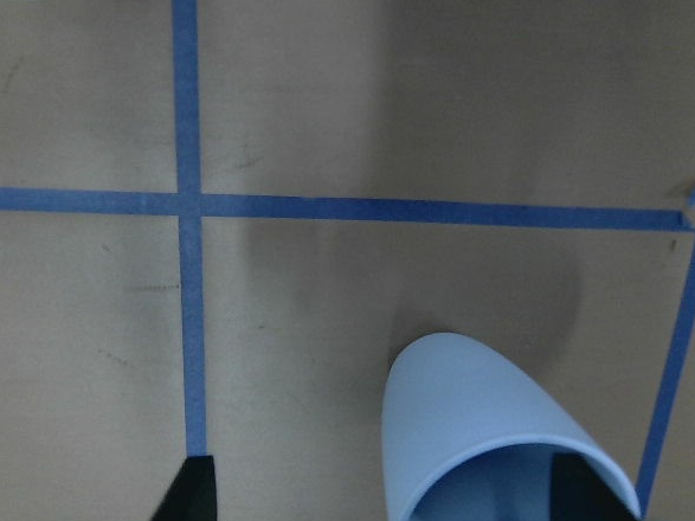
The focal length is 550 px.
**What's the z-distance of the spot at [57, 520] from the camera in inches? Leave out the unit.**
11.1

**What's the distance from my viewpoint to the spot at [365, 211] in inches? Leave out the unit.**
9.6

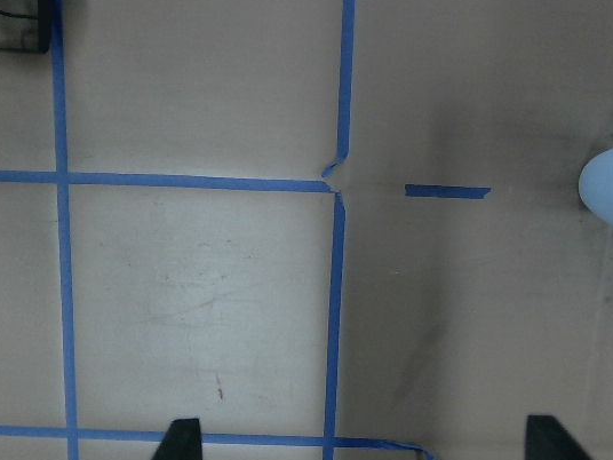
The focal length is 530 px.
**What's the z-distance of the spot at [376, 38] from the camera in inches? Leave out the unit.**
17.2

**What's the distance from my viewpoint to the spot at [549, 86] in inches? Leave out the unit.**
17.2

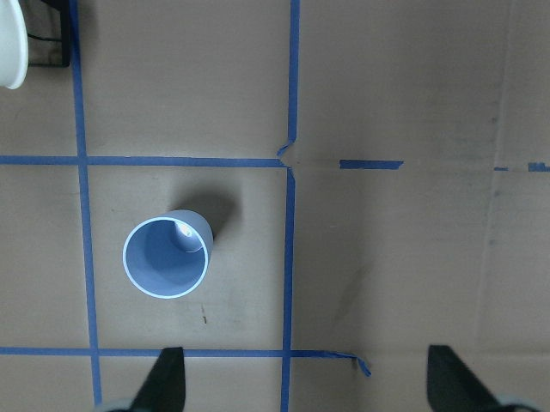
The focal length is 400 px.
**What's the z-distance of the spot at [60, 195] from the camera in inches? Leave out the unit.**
18.3

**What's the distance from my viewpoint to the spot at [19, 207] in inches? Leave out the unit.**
18.3

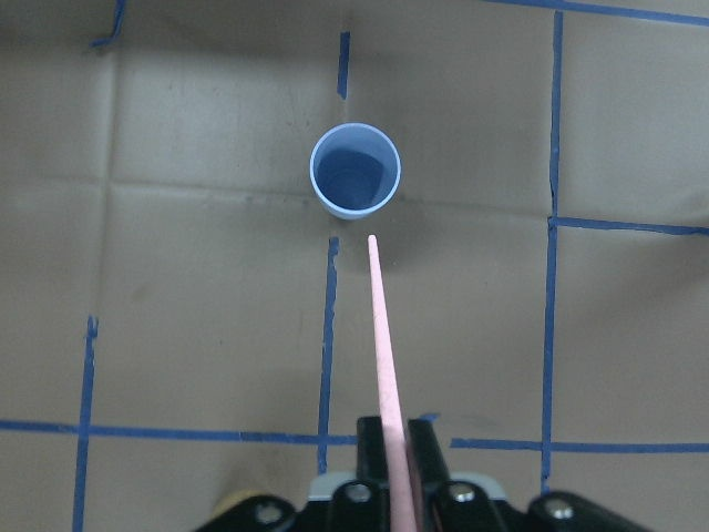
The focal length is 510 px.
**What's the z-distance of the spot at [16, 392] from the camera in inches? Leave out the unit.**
20.1

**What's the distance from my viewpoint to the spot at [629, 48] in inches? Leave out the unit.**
23.0

